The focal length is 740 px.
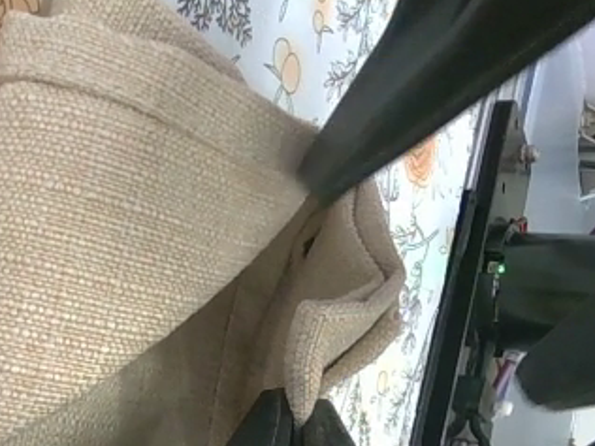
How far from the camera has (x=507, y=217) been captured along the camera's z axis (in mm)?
402

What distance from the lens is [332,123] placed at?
0.405ft

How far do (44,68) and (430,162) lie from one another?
0.217 m

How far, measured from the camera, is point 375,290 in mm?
140

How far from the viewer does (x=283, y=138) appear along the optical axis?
0.131 metres

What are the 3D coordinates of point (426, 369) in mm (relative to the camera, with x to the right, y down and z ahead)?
(56, 64, 316)

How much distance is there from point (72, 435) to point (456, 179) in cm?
25.3

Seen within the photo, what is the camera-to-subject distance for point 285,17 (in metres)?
0.199

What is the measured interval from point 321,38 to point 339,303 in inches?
4.26

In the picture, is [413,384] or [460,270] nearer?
[413,384]

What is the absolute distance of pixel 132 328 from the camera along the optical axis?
4.40 inches

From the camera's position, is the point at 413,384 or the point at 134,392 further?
the point at 413,384

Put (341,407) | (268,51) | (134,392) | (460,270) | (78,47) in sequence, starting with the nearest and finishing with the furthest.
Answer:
(78,47)
(134,392)
(268,51)
(341,407)
(460,270)

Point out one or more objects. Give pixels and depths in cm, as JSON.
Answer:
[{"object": "napkin", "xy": [93, 258], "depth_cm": 10.8}]

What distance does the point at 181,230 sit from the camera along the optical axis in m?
0.117

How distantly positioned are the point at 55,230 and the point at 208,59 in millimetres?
46

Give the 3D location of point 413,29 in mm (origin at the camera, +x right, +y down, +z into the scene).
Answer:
(18, -29, 118)

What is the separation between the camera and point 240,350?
0.157 m
